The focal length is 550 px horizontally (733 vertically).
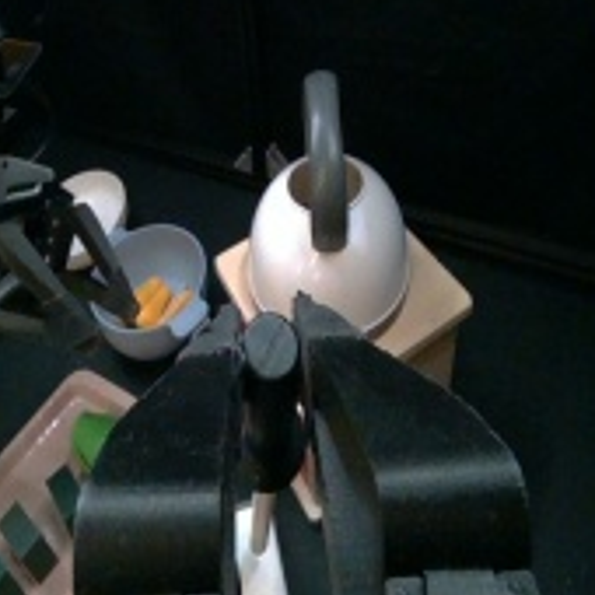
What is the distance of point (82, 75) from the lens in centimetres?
75.3

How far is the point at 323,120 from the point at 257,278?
0.104 metres

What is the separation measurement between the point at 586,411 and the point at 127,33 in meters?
0.594

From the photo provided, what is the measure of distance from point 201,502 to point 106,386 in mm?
477

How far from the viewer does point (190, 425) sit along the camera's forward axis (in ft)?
0.286

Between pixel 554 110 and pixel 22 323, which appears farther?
pixel 554 110

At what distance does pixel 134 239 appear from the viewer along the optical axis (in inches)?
22.80

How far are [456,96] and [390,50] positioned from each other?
72 mm

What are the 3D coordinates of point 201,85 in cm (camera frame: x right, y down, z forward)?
(-12.1, -19.9, 67.2)

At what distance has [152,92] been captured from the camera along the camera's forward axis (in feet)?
2.337

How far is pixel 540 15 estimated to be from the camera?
0.475 metres

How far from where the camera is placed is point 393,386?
97 millimetres

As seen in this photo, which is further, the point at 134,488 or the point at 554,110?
the point at 554,110

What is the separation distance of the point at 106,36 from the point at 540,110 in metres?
0.523

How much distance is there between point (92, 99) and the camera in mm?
769

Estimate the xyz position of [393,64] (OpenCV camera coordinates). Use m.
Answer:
(0.095, -0.174, 0.552)

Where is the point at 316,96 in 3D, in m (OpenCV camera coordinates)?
(0.012, -0.099, 0.359)

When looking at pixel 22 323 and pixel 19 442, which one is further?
pixel 19 442

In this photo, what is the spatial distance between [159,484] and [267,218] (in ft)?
1.074

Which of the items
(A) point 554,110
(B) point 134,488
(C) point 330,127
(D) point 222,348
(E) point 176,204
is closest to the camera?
(B) point 134,488

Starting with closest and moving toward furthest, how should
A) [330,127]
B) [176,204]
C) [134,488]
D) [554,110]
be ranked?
[134,488] < [330,127] < [554,110] < [176,204]

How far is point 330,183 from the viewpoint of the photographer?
34.3cm

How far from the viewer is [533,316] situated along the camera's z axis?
1.811 ft
